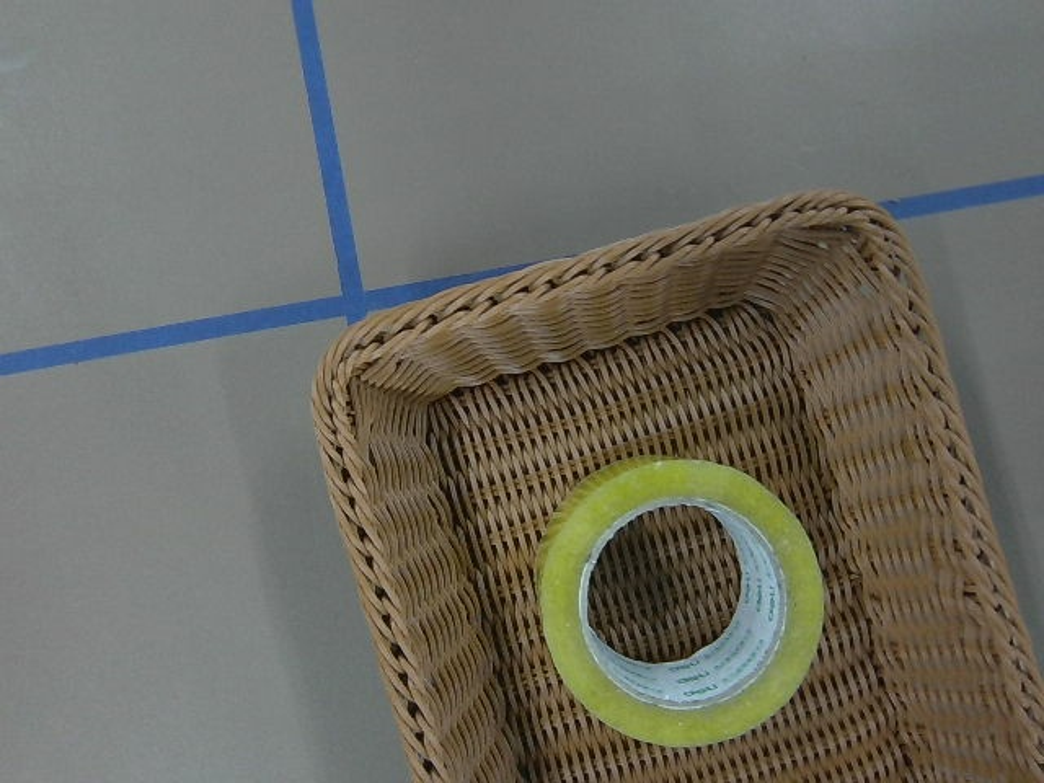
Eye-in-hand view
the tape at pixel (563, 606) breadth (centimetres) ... 11
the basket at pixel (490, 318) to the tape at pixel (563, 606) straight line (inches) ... 5
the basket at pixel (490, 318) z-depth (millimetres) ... 301
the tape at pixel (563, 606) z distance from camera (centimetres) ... 30
